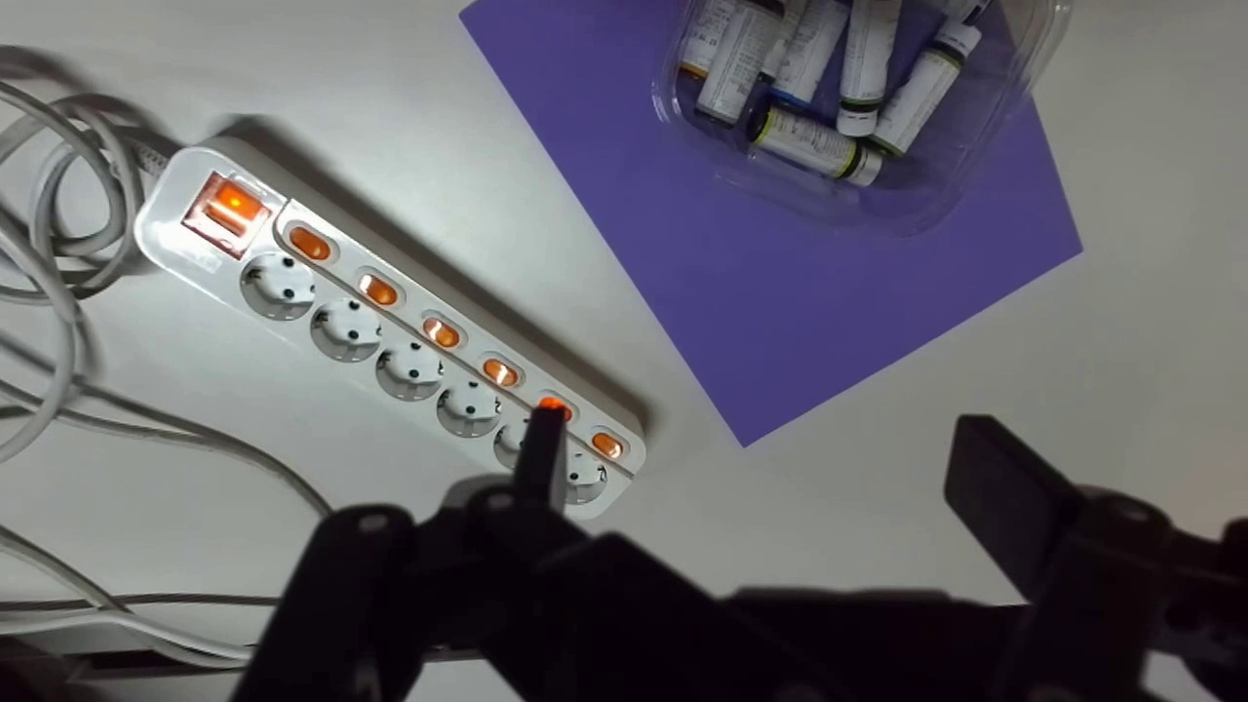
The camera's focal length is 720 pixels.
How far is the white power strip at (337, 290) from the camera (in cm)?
40.2
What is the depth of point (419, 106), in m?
0.395
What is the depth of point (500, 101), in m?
0.398
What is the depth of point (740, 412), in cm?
49.8
